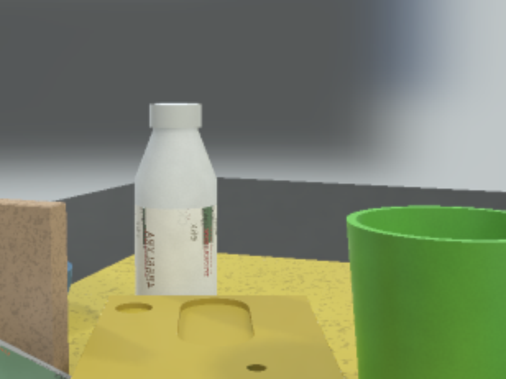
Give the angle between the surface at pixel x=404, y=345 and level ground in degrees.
85
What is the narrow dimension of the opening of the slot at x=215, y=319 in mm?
36
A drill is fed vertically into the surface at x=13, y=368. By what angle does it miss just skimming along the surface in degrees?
61
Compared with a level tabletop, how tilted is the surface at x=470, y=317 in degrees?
85
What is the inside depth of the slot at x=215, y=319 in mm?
4
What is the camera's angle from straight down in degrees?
83
